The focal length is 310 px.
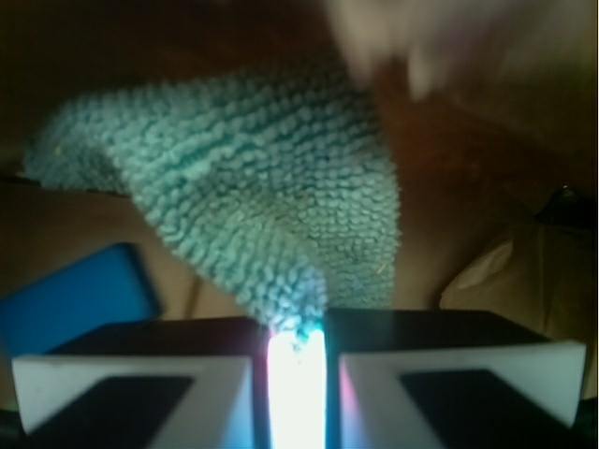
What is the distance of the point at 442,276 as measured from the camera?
0.125 meters

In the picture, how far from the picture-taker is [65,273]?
0.101 m

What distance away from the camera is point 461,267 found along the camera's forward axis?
0.409ft

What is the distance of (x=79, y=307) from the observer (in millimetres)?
99

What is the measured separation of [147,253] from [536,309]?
0.157 metres

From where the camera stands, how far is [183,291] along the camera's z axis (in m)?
0.115

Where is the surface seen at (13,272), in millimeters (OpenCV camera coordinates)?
(-102, 17, 108)

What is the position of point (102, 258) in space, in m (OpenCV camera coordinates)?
(-0.063, 0.010, 0.105)

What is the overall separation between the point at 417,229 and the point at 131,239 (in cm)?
11.0

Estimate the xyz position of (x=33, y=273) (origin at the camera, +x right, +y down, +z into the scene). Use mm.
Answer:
(-94, 17, 109)

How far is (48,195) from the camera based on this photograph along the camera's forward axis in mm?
109

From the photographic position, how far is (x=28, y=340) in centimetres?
9.5

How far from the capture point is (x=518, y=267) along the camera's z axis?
0.402ft

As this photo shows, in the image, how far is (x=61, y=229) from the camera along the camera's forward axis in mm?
110

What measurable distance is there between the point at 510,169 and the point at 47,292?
17.2 cm

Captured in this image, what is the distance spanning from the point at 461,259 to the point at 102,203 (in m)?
0.143

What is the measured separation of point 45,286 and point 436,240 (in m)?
0.145

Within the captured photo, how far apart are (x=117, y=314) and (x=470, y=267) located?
0.134m
